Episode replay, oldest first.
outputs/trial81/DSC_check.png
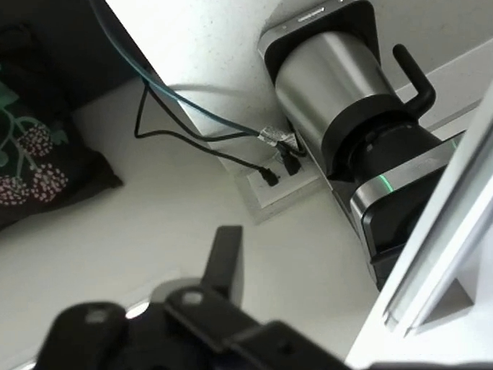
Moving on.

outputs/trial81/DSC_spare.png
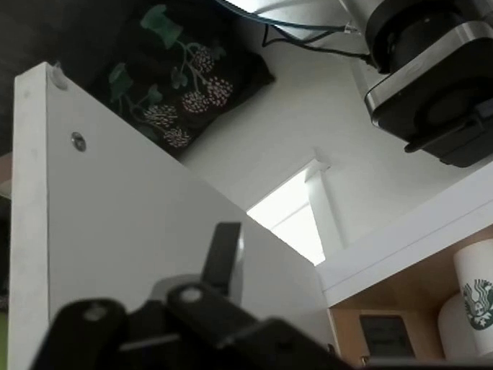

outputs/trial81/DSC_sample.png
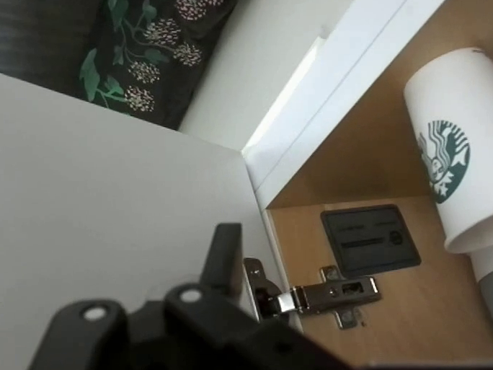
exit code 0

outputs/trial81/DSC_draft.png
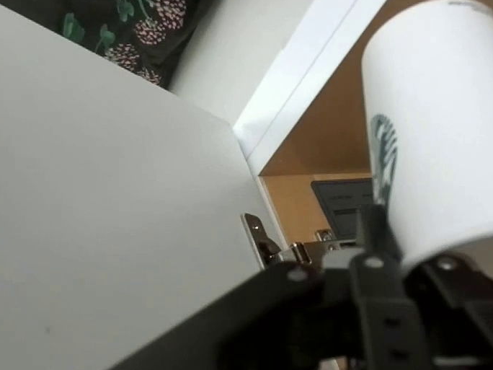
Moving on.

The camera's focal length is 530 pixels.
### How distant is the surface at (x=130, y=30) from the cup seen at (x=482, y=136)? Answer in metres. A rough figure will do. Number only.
1.11

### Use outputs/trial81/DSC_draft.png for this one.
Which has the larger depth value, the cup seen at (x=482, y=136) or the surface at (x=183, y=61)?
surface at (x=183, y=61)

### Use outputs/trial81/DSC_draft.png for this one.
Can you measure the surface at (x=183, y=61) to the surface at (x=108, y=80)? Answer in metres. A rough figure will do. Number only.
1.02

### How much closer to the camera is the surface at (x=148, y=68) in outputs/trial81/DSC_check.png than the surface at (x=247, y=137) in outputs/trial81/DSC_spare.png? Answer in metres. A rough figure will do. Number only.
0.19

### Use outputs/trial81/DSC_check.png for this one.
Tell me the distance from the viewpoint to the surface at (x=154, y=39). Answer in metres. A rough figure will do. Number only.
0.70

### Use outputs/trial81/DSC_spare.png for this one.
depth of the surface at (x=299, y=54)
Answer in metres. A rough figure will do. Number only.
1.22

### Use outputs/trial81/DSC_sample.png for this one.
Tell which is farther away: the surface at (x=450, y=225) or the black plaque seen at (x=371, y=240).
black plaque seen at (x=371, y=240)

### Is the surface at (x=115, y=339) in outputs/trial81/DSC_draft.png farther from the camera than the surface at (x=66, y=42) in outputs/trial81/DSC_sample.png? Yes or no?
No

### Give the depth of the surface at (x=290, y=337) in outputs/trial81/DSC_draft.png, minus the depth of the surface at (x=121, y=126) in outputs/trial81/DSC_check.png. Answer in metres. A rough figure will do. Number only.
-1.04

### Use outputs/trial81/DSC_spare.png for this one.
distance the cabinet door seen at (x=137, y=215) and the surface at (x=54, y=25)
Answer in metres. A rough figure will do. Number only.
1.21

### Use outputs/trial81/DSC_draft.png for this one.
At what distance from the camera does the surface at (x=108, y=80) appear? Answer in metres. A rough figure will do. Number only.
0.31

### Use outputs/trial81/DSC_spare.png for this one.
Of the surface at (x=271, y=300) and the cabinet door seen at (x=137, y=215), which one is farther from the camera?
surface at (x=271, y=300)

